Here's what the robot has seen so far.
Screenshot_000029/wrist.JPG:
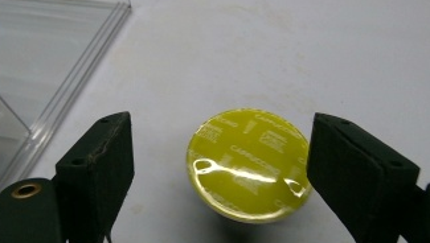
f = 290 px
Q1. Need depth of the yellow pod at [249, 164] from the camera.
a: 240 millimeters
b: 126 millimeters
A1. b

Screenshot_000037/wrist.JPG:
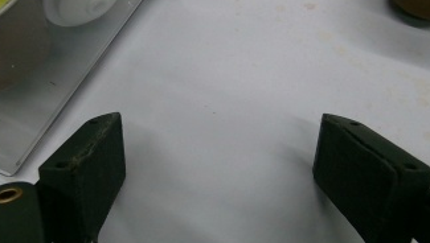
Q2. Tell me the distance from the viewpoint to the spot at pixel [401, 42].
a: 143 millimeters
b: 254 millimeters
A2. a

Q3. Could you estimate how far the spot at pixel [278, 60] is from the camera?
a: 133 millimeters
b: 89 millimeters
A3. a

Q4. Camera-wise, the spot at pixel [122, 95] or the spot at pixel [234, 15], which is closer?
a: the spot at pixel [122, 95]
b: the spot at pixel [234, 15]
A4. a

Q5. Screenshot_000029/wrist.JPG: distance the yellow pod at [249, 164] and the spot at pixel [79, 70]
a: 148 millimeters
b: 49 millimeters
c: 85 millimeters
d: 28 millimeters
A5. a

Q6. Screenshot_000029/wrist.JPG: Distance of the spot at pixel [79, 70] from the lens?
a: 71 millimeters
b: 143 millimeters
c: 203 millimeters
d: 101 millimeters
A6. c

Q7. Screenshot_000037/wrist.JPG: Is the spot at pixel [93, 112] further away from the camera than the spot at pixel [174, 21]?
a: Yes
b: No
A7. b

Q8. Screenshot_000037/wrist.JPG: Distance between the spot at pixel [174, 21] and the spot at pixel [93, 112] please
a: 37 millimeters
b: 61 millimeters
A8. b

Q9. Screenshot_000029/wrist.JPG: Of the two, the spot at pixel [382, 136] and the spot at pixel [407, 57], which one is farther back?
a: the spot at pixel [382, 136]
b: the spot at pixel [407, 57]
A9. b

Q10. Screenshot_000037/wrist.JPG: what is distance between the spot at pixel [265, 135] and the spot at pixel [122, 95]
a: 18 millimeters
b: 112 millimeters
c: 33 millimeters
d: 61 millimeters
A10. d

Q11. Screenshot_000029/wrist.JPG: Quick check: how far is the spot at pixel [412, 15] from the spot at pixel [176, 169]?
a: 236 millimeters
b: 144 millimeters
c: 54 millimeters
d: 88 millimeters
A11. a

